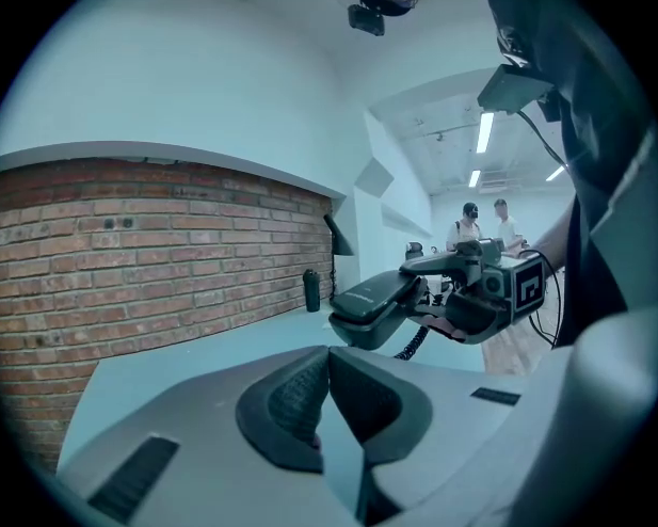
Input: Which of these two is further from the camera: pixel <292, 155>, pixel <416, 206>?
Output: Pixel <416, 206>
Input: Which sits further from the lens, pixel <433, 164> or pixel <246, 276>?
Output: Pixel <433, 164>
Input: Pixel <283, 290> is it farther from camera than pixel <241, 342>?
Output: Yes
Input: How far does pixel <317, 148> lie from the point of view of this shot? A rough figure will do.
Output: 774 mm
